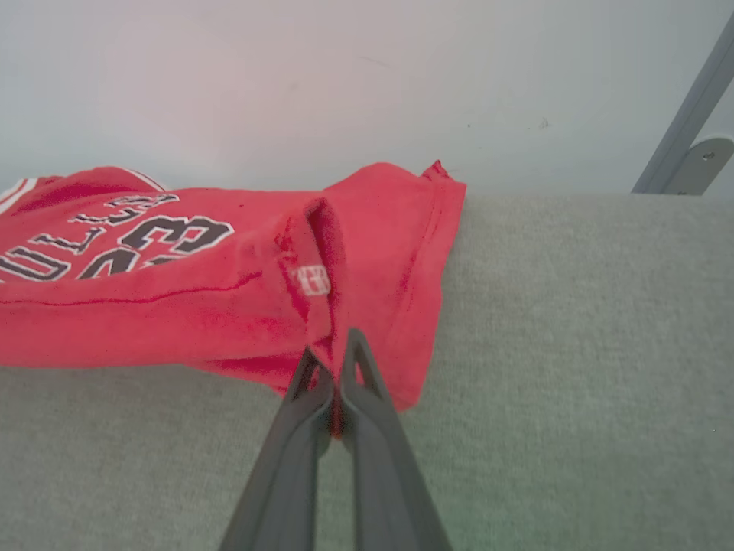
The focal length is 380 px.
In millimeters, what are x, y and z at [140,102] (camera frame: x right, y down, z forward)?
(-235, -180, 366)

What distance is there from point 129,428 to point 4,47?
0.405 m

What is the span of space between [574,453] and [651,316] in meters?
0.087

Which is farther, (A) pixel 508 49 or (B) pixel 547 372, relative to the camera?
(A) pixel 508 49

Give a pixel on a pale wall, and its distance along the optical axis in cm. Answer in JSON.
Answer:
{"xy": [297, 77], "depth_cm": 34.4}

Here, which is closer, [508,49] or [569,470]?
[569,470]

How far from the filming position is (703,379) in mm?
181

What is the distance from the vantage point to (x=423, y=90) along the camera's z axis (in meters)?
0.353

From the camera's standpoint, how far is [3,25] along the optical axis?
11.82 inches

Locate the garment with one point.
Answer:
(144, 306)

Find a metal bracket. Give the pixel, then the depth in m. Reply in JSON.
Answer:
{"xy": [687, 165], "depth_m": 0.398}

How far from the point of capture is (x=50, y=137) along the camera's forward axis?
0.400 metres

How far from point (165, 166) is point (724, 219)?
50.5 centimetres

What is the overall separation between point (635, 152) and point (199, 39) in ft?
1.416

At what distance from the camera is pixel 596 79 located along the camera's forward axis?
0.339 meters

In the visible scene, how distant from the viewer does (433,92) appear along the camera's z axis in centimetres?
35.4

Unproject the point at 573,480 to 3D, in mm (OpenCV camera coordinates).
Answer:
(83, 83, 158)

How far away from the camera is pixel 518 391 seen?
7.11 inches

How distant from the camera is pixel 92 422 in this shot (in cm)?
18.0

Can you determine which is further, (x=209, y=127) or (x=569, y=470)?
(x=209, y=127)
